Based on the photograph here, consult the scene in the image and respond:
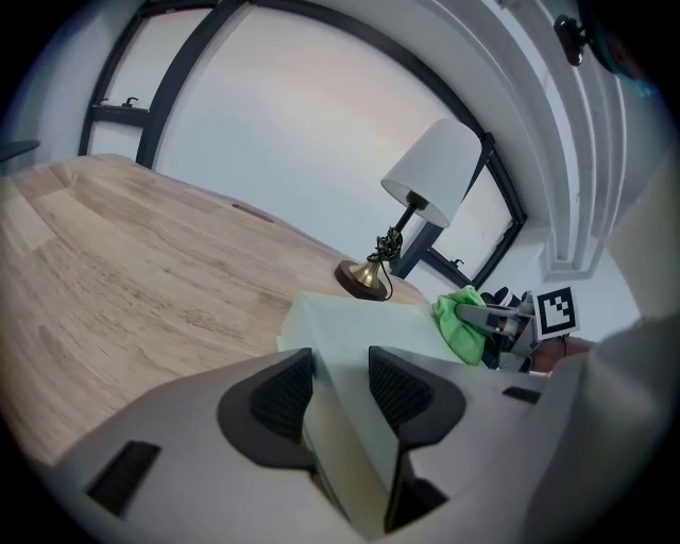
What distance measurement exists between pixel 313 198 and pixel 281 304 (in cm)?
67.6

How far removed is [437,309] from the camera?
243mm

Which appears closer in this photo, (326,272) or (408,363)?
(408,363)

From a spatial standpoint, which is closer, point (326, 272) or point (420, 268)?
point (326, 272)

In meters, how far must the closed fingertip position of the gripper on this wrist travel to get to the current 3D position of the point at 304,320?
0.05

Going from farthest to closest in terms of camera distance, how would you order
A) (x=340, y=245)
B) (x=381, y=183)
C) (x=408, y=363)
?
(x=340, y=245)
(x=381, y=183)
(x=408, y=363)

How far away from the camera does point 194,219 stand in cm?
22.2

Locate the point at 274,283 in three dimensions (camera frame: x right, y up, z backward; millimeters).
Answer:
(-92, -16, -220)

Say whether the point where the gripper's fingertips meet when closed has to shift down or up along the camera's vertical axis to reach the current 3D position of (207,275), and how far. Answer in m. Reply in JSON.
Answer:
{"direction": "up", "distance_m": 0.049}

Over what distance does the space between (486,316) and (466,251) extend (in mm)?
1142

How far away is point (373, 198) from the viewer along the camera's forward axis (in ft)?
2.53

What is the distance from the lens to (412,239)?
914 mm

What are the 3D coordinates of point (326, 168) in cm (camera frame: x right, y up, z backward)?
(-5.7, 48.7, -67.3)

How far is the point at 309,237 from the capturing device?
0.46 meters

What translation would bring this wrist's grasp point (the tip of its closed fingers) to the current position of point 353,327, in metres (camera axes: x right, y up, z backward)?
(0.005, 0.003, -0.031)

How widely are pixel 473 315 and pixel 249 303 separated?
1.029 feet

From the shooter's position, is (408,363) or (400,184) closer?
(408,363)

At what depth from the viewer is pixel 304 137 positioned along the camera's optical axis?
587 mm

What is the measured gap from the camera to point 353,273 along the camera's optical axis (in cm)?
33.4

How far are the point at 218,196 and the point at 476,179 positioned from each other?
4.121 feet

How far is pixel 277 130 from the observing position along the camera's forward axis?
552 mm

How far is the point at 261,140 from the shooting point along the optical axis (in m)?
0.56

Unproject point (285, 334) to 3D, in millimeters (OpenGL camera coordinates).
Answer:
(-52, -60, -145)

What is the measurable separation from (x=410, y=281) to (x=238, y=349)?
43.39 inches

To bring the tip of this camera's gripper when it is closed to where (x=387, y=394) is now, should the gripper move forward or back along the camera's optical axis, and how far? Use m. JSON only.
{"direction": "back", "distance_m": 0.024}

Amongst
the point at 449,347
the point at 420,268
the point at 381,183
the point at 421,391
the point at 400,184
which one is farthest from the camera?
the point at 420,268

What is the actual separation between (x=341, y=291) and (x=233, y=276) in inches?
7.37
